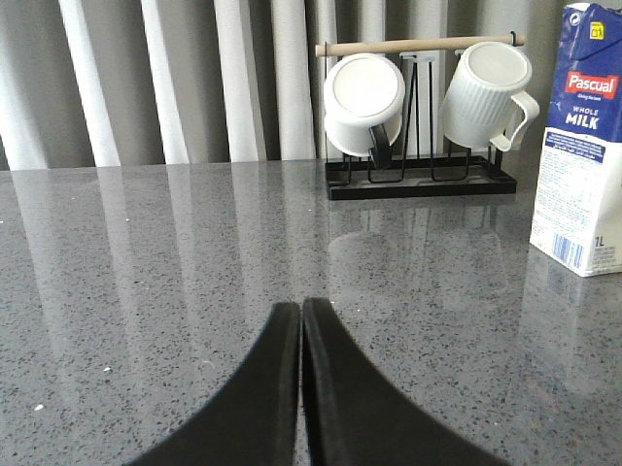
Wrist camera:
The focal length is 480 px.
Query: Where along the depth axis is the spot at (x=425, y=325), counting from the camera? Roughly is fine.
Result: roughly 32 cm
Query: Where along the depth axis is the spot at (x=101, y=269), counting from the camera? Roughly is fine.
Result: roughly 43 cm
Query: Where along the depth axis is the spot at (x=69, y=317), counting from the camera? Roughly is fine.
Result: roughly 36 cm
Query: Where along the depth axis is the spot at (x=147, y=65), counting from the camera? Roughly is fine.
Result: roughly 76 cm
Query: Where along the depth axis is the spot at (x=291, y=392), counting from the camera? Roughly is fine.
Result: roughly 8 cm
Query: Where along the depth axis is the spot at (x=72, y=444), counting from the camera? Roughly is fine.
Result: roughly 24 cm
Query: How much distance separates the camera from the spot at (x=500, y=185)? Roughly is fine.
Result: roughly 56 cm
